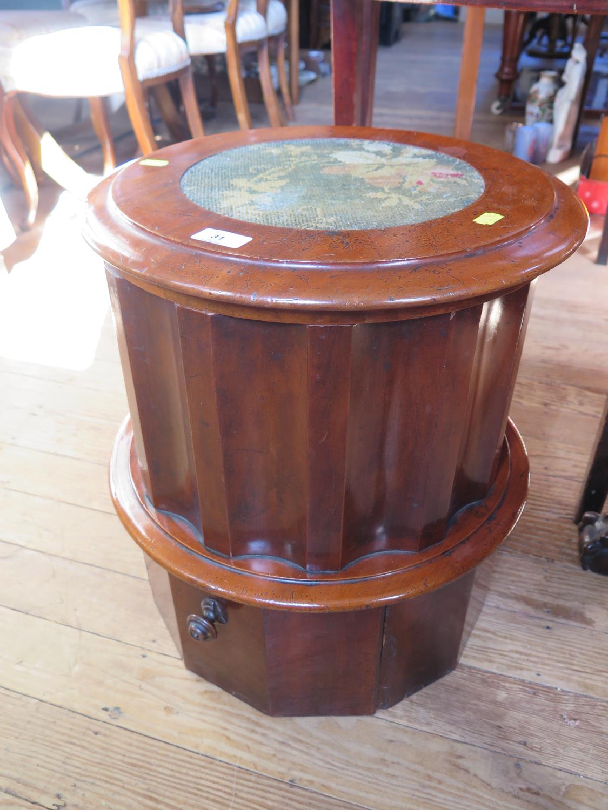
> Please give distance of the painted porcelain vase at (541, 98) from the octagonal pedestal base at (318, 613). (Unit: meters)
approximately 2.03m
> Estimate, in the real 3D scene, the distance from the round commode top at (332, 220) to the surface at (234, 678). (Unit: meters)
approximately 0.49m
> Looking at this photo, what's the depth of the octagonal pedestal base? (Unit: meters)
approximately 1.04m
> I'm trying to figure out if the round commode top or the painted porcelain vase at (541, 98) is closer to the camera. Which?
the round commode top
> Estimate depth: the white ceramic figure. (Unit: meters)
approximately 2.64m
